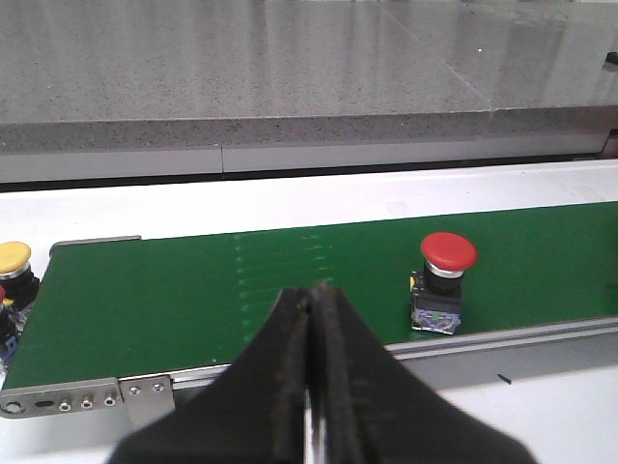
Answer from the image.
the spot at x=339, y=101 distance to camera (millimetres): 649
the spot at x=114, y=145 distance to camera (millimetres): 598
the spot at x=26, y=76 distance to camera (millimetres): 669
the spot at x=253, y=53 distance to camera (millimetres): 793
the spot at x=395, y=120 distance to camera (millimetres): 635
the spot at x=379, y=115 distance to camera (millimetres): 627
